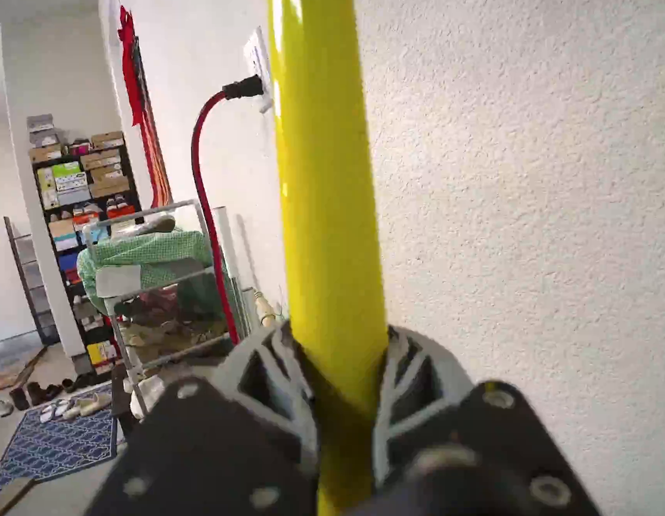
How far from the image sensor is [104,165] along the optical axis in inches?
114.47

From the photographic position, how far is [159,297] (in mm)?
1002

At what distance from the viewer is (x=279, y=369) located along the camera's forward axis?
0.306 ft

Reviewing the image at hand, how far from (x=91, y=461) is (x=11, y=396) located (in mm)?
1675

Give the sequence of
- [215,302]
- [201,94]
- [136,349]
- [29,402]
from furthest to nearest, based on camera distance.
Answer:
1. [29,402]
2. [215,302]
3. [136,349]
4. [201,94]

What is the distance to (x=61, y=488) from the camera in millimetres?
1620

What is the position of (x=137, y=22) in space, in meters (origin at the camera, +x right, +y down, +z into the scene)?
(-0.813, -0.952, 1.366)

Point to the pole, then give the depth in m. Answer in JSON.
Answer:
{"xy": [317, 104], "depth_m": 0.091}

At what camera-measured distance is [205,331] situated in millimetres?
1009

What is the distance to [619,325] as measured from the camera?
227 millimetres

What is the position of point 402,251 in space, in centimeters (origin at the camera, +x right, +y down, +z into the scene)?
(7.3, -0.6, 39.4)

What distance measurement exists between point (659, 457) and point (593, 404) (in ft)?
0.199

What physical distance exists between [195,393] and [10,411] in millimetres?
3792

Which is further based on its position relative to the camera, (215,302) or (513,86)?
(215,302)

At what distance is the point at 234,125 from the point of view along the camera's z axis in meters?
0.693

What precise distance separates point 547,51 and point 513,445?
24.1 centimetres

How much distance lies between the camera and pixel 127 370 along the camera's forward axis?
88.0 cm

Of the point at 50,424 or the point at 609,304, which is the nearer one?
the point at 609,304
